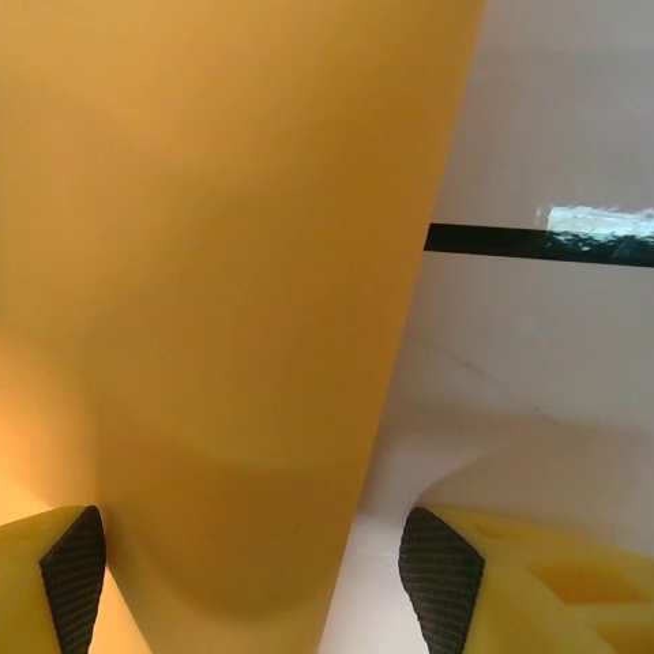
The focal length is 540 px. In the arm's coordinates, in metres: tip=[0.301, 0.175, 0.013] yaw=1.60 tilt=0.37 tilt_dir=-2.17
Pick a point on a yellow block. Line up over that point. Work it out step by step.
Yellow block: pixel (188, 187)
Where the gripper would land: (264, 521)
Gap right in the image ≈ -0.010 m
Gap up in the image ≈ 0.057 m
Image right, in the arm's axes = (cos(yaw), sin(yaw)) = (cos(1.60), sin(1.60)) = (-0.029, 1.000)
Image up, in the arm's axes = (-sin(yaw), cos(yaw)) = (-1.000, -0.029)
Move = gap right * image right + gap up * image up = -0.010 * (-0.029, 1.000) + 0.057 * (-1.000, -0.029) = (-0.057, -0.012) m
Target = tip + move = (0.301, 0.175) + (-0.057, -0.012) = (0.244, 0.163) m
Distance to move = sqrt((-0.057)^2 + (-0.012)^2) = 0.058 m
Lined up to begin with (within 0.02 m)? 0.058 >= 0.02, so no
